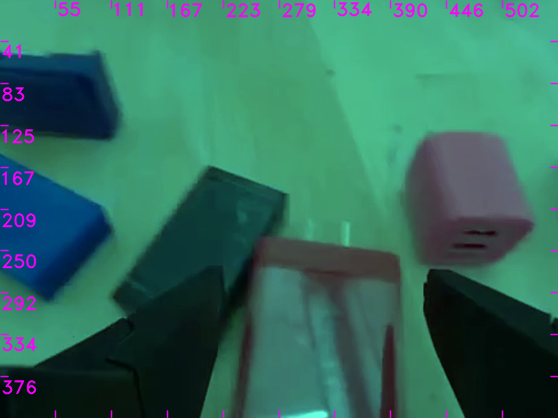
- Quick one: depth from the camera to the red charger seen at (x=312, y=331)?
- 10.9 centimeters
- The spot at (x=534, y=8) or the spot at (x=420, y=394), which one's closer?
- the spot at (x=420, y=394)
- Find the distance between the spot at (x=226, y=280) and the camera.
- 12.8 centimeters
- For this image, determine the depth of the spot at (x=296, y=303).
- 11.4 centimeters
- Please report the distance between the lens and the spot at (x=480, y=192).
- 13.4 centimeters
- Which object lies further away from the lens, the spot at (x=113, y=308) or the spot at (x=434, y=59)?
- the spot at (x=434, y=59)
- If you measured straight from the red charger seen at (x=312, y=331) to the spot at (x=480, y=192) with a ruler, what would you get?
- 7.2 centimeters
